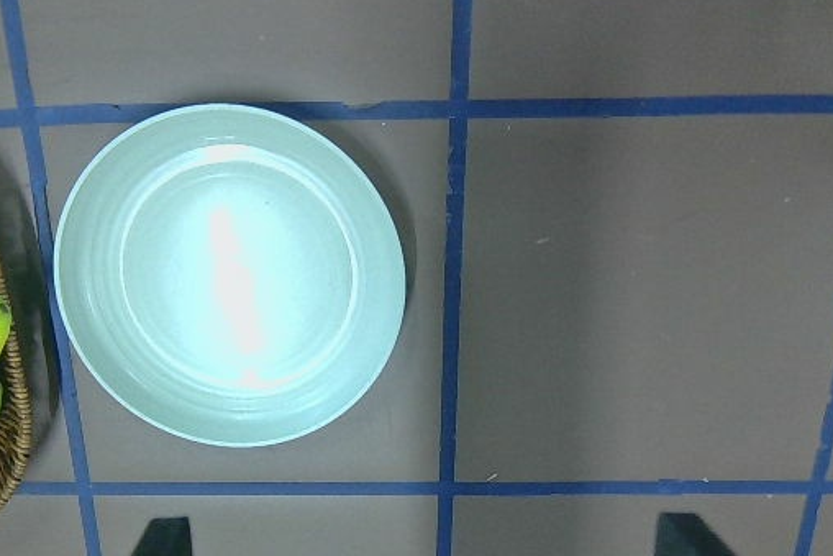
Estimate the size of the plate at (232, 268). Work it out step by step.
Actual span: about 19.6 cm
Opposite edges: (102, 149), (355, 402)
Span in the image = sqrt((355 - 102)^2 + (402 - 149)^2) = 358 px
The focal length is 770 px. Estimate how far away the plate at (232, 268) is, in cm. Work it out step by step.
Distance = focal length * actual span / span in the image = 770 * 19.6 / 358 = 42.2 cm
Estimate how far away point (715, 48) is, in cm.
40.5
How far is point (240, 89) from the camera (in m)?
0.42
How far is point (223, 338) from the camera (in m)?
0.46
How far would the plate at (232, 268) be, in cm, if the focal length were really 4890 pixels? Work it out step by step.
Distance = focal length * actual span / span in the image = 4890 * 19.6 / 358 = 267.7 cm
